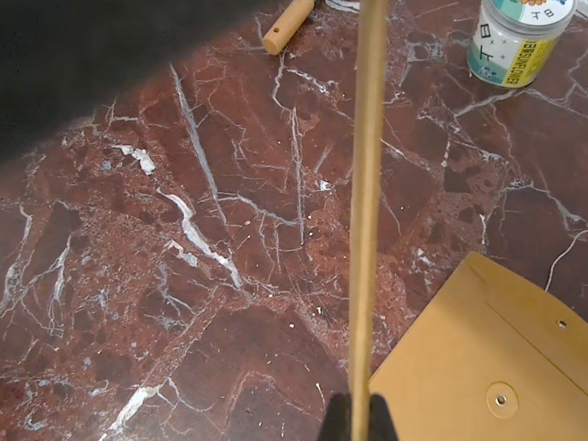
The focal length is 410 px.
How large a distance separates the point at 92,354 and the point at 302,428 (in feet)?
0.60

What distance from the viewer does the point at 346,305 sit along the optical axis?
36.4 centimetres

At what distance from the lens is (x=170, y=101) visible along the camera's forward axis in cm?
45.7

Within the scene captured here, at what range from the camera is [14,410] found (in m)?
0.38

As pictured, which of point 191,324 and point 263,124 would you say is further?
point 263,124

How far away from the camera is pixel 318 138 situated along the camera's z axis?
419 millimetres

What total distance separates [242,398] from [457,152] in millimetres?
283

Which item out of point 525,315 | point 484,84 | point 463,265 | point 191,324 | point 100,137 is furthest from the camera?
point 100,137

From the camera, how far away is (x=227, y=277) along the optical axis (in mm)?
387

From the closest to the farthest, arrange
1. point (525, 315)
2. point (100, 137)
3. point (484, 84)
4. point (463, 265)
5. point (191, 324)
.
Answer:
point (525, 315) < point (463, 265) < point (191, 324) < point (484, 84) < point (100, 137)

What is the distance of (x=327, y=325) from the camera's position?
0.36 meters

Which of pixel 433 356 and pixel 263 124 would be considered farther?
pixel 263 124

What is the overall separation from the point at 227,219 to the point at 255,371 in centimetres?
12.8

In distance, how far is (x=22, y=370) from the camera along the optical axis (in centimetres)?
38.8

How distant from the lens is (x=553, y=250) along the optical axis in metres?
0.35

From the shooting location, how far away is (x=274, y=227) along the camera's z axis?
395mm

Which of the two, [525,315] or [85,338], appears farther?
[85,338]

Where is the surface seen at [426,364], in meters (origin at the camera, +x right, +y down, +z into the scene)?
(0.110, 0.108, 0.337)

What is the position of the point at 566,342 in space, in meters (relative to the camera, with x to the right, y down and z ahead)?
(0.218, 0.091, 0.312)

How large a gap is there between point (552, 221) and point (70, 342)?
43.5 cm

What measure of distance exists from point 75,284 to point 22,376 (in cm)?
7.4

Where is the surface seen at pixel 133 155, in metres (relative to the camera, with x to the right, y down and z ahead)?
(-0.158, -0.064, 0.441)

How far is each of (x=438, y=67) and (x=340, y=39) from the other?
4.58 inches
